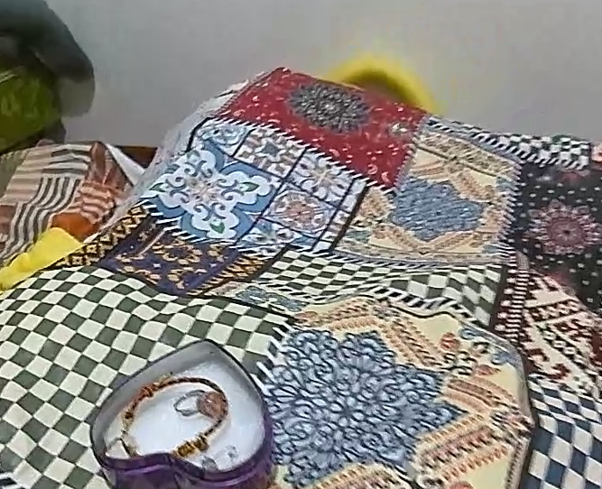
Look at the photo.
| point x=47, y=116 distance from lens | 167.5 cm. |
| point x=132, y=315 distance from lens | 37.9 cm. |
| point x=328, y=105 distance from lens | 76.8 cm. |
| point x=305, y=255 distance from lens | 54.2 cm. |
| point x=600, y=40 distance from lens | 117.5 cm. |
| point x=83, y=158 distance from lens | 106.2 cm. |
